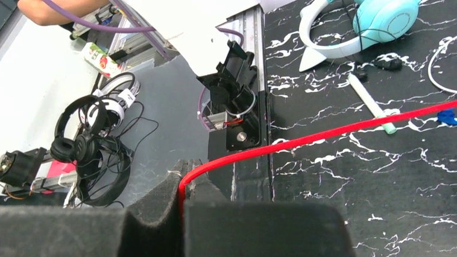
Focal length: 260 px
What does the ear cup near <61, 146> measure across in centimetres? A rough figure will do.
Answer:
6
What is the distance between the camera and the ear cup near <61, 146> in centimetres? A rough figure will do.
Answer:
65
